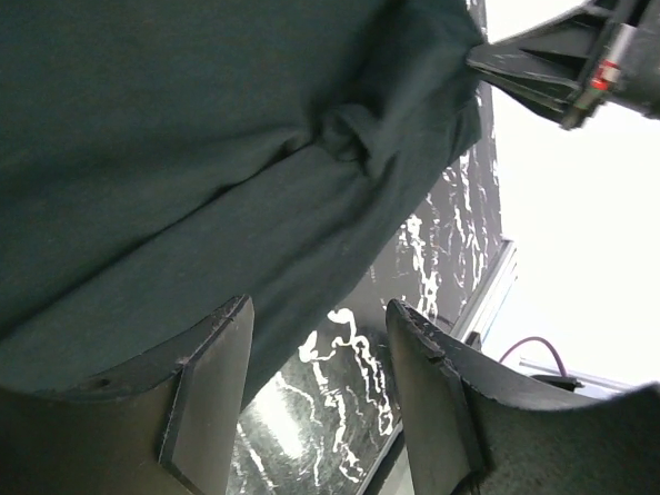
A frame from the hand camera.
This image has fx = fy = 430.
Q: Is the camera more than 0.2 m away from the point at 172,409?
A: nope
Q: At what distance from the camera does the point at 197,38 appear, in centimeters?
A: ~22 cm
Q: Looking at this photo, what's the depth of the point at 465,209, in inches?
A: ~21 in
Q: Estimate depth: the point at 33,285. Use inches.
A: ~7 in
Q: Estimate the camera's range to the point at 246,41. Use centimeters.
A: ~24 cm
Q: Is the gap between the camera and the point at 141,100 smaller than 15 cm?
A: nope
